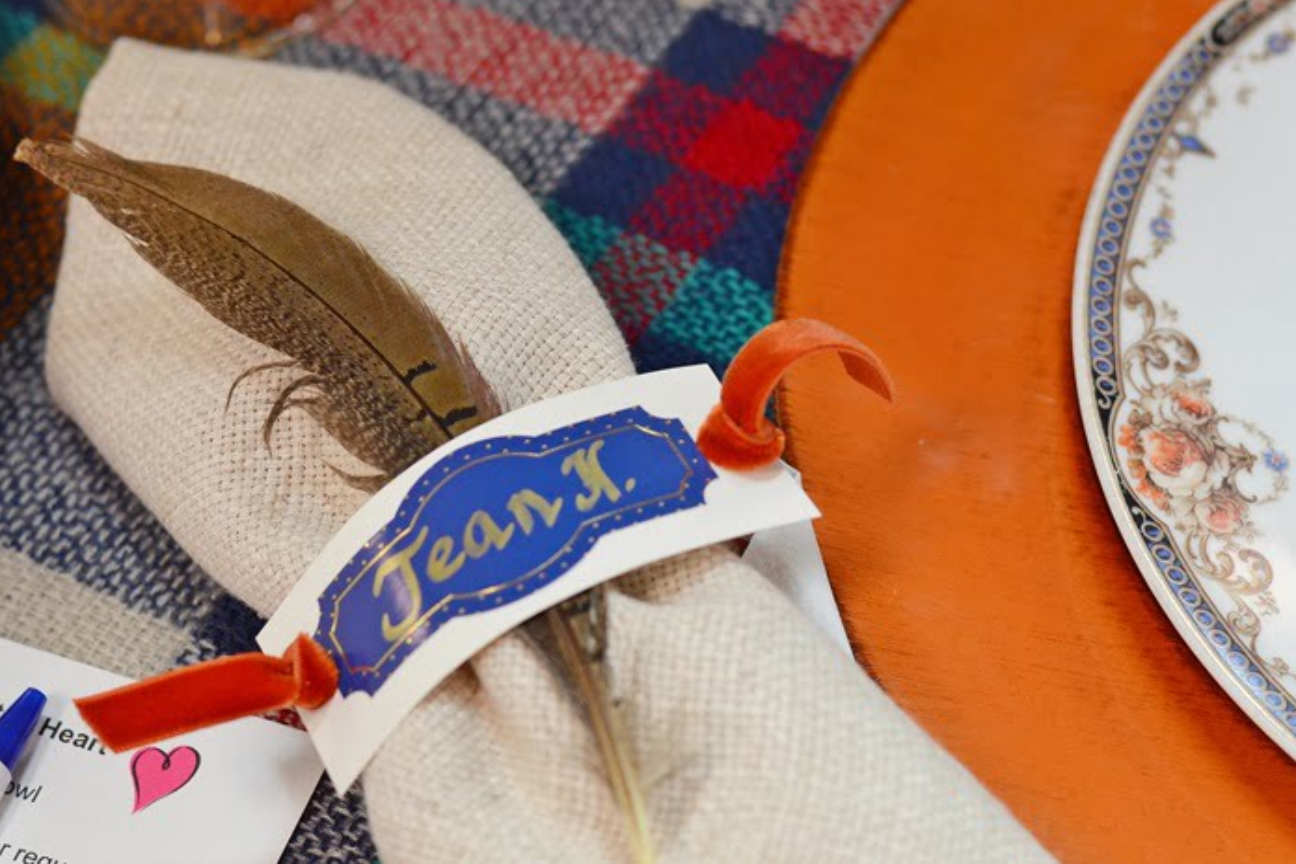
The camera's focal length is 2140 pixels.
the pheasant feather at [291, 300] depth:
42.8 centimeters
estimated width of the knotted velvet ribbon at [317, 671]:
1.2 centimeters
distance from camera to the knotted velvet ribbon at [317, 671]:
40.7 centimeters
